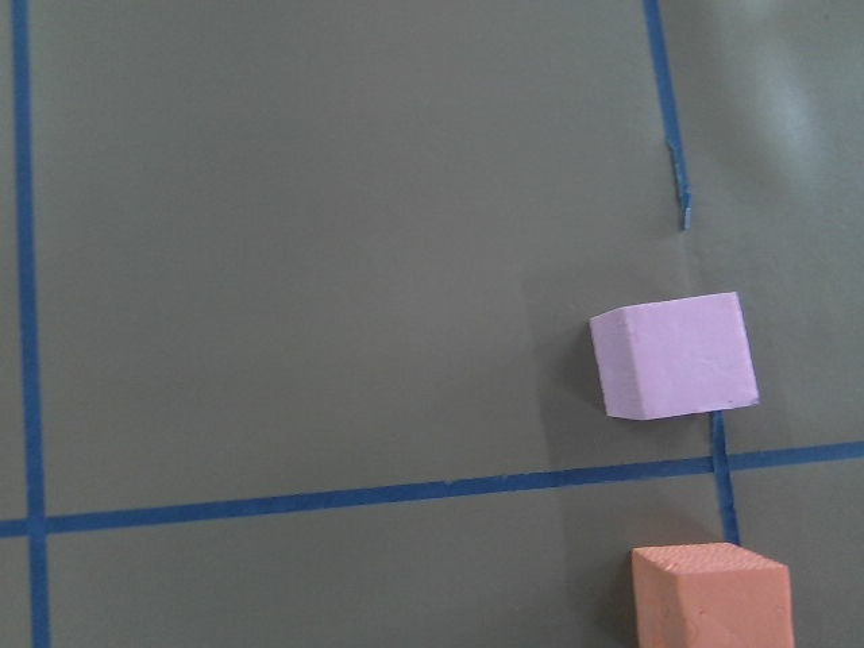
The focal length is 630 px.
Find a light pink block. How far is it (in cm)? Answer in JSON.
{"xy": [672, 358], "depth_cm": 32.5}
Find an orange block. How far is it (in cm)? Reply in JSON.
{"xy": [718, 594], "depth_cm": 31.0}
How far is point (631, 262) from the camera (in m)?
0.391
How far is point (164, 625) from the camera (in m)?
0.353
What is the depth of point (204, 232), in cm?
37.8
